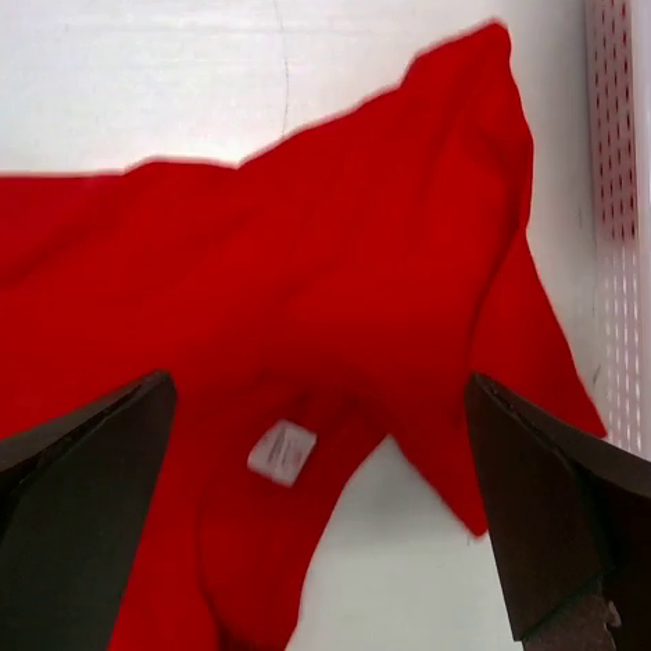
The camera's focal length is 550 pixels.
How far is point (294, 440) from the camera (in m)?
0.267
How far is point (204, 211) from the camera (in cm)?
25.1
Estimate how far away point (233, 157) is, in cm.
25.7
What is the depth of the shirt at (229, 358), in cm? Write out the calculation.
True span ≈ 23.2 cm
Edges: (179, 161), (297, 621)
Span in the image = √((297 − 179)² + (621 − 161)²) = 475 px
Distance from the camera = focal length × true span ÷ span in the image = 550 × 23.2 ÷ 475 = 26.9 cm
